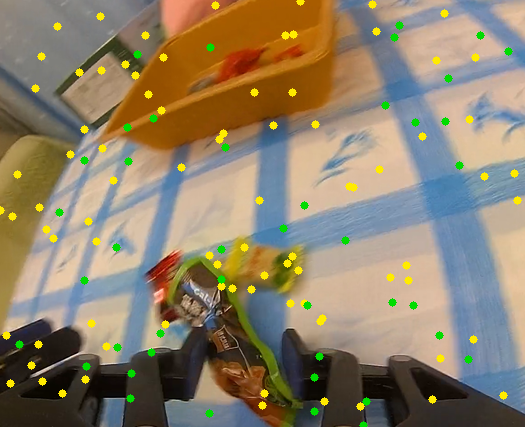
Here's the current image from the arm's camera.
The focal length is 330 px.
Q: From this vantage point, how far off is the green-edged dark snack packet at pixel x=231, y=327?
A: About 133 mm
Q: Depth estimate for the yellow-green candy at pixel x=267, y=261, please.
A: About 197 mm
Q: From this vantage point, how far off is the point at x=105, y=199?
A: About 403 mm
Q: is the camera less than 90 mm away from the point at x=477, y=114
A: Nope
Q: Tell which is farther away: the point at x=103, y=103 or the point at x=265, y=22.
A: The point at x=103, y=103
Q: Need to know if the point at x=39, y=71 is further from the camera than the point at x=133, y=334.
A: Yep
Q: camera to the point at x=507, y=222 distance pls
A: About 146 mm
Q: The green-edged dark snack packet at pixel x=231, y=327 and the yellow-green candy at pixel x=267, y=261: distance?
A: About 68 mm
